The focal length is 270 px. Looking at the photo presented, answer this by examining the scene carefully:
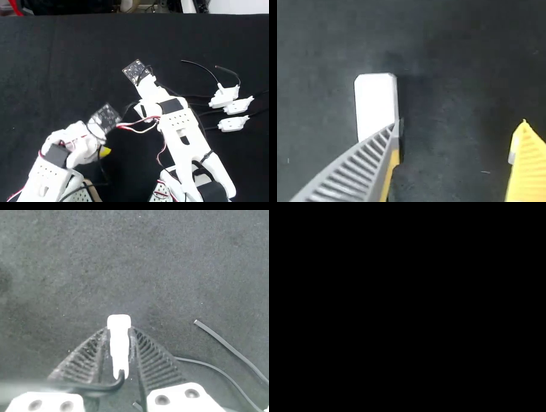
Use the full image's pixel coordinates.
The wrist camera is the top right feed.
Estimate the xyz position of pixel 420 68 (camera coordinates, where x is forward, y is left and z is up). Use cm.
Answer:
(17.4, -0.5, 2.1)

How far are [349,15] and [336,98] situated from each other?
0.188ft

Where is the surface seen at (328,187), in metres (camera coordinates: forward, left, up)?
(0.089, 0.026, -0.027)

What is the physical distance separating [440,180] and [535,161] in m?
0.084

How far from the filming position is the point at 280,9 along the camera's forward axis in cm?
19.5

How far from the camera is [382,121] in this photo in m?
0.159

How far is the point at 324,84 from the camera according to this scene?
0.191 meters

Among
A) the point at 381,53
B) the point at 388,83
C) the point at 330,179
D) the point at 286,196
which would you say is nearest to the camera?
the point at 330,179

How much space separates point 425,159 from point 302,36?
12.0 cm

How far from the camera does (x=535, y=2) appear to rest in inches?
6.15

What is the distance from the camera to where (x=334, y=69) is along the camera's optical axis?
0.188 meters

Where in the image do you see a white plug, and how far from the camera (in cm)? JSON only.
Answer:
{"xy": [375, 102], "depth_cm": 16.0}

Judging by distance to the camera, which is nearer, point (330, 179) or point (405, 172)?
point (330, 179)

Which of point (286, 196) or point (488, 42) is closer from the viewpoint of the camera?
point (488, 42)

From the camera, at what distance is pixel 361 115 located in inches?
6.41

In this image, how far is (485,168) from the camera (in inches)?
6.65

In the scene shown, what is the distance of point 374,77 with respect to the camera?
16.0cm

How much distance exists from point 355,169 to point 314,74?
115 mm
